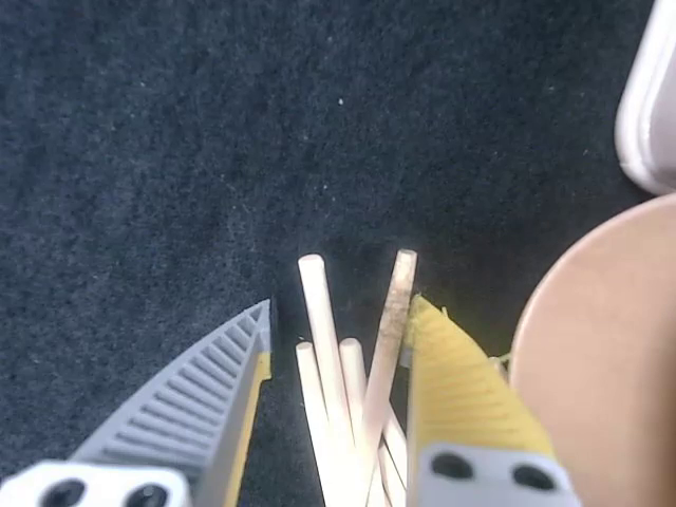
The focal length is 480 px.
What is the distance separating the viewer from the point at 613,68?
0.117m

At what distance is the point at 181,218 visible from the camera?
0.120 m

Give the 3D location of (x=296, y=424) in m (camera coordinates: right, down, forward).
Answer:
(-0.012, 0.049, 0.138)

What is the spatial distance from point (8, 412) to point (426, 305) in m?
0.117

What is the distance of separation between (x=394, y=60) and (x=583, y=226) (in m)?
0.067

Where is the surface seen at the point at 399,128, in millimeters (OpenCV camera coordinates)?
(16, -31, 118)

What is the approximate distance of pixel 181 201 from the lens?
0.119 metres

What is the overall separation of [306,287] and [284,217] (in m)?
0.019

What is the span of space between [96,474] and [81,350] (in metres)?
0.065

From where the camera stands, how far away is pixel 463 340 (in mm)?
111

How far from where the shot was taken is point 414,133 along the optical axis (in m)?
0.119

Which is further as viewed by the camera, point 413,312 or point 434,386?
point 413,312

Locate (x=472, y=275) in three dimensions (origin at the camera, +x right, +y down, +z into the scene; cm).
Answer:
(3.7, 0.6, 13.0)

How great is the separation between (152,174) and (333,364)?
0.213 feet

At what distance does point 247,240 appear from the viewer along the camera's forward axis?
0.123 metres

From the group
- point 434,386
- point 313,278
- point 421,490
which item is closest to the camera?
point 421,490

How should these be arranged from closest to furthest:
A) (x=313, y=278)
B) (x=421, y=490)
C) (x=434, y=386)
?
1. (x=421, y=490)
2. (x=434, y=386)
3. (x=313, y=278)

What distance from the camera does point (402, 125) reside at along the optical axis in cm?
11.8

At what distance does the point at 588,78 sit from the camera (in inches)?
4.63

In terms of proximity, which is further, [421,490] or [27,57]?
[27,57]

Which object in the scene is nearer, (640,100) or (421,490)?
(421,490)

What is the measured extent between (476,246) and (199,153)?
0.075 metres

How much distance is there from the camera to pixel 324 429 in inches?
4.89
